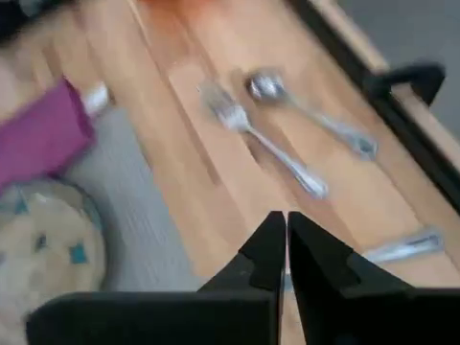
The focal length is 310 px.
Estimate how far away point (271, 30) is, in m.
0.399
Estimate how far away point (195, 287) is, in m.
0.327
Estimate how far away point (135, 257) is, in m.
0.349
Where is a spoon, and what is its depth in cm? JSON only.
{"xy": [265, 87], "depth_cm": 36.0}
